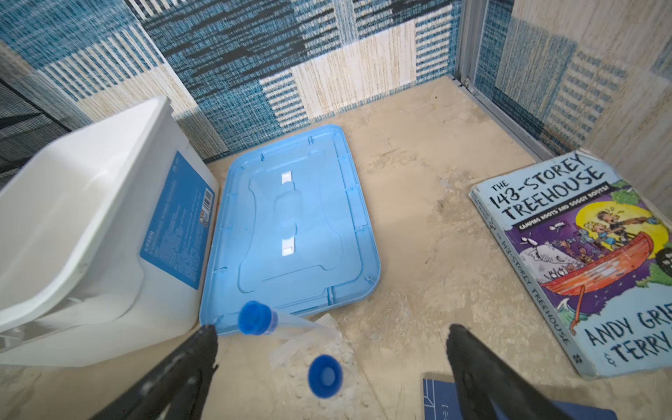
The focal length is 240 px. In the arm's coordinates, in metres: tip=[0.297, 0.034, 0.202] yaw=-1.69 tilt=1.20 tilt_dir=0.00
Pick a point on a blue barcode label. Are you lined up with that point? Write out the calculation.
Blue barcode label: pixel (174, 221)
Where the gripper would land if it went straight down: (387, 390)
Gap right in the picture ≈ -0.249 m
Gap up in the picture ≈ 0.178 m
Picture right, in the arm's axes = (cos(yaw), sin(yaw)) = (cos(-1.69), sin(-1.69)) = (-0.119, -0.993)
Picture up, in the arm's axes = (-sin(yaw), cos(yaw)) = (0.993, -0.119)
Move = gap right * picture right + gap up * picture up = -0.249 * (-0.119, -0.993) + 0.178 * (0.993, -0.119) = (0.206, 0.226) m
New position = tip + move = (0.297, 0.034) + (0.206, 0.226) = (0.503, 0.260) m
Distance to move = sqrt(0.206^2 + 0.226^2) = 0.306 m
Lined up (within 0.02 m)? 0.306 >= 0.02, so no
